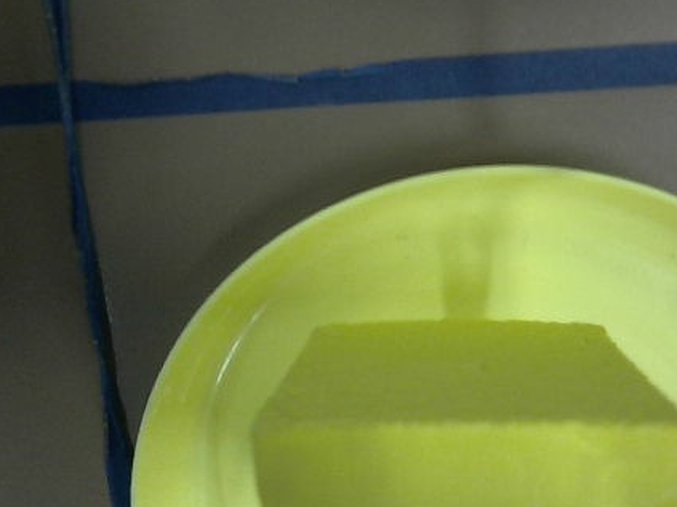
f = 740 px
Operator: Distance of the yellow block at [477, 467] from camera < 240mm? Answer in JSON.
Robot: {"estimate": true}
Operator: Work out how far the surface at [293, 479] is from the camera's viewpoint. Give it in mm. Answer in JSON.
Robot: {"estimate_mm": 103}
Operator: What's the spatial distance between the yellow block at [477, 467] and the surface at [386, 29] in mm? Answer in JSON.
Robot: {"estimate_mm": 120}
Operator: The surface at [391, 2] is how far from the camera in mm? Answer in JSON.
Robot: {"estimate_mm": 182}
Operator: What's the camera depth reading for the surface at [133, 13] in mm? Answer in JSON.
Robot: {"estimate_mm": 192}
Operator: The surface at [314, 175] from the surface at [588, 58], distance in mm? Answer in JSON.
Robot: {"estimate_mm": 76}
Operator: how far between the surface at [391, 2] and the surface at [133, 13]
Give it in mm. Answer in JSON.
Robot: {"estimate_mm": 66}
